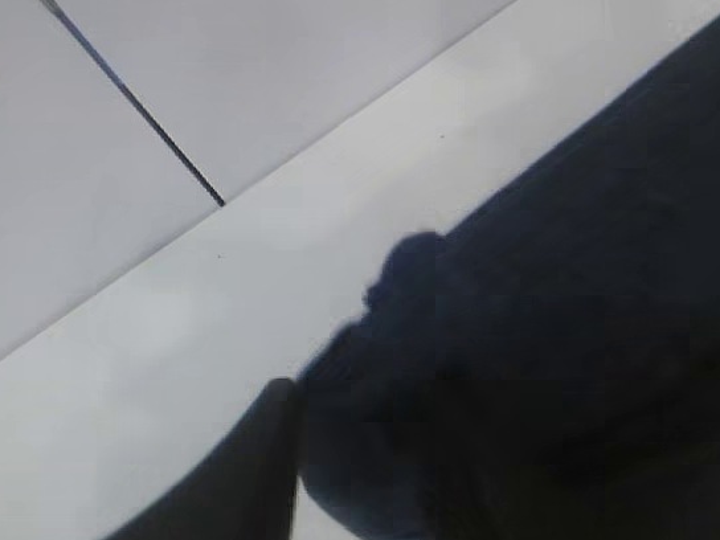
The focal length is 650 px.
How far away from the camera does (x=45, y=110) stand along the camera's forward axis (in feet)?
1.096

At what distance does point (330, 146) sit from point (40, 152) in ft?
0.549

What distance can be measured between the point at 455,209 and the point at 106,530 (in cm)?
24.4

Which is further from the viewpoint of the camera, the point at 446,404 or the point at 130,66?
the point at 130,66

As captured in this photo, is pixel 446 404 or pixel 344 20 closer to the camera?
pixel 446 404

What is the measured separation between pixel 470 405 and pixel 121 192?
0.335 meters

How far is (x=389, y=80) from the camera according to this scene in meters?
0.432

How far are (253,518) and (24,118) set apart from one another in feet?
1.045

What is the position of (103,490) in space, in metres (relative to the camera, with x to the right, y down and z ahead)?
(-0.133, 0.114, 0.341)

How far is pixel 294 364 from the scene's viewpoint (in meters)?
0.341

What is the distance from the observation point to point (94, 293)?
423 millimetres

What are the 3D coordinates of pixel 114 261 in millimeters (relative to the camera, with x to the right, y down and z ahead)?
(-159, -6, 422)

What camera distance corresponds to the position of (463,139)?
38.3cm

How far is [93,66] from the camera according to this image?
0.332 metres

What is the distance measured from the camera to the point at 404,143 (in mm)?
396

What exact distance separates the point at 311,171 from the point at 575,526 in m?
0.352

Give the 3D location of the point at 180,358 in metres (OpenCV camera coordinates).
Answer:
(-0.101, 0.050, 0.368)

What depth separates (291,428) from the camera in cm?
10.6

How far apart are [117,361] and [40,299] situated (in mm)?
75

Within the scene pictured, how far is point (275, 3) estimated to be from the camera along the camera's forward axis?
0.359 metres
